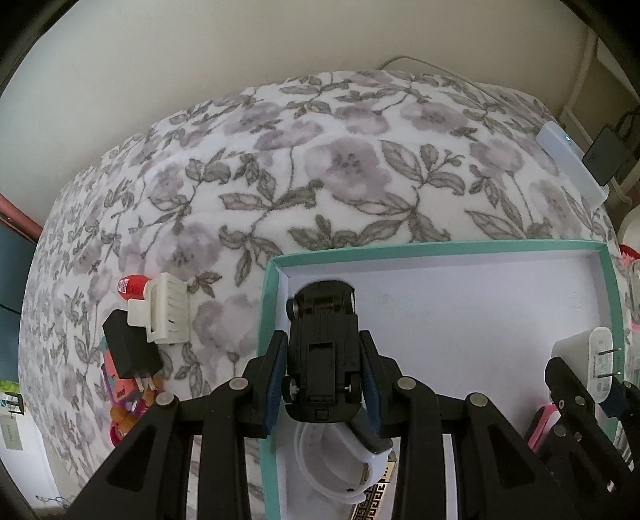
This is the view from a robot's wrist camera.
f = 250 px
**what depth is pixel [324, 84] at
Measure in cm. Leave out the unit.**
25.3

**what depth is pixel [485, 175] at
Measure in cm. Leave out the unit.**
17.1

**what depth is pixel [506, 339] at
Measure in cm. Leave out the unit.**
12.7

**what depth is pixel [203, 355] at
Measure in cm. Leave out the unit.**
16.5

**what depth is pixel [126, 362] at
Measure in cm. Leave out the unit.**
13.7

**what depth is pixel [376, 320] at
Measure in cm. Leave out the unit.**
15.0

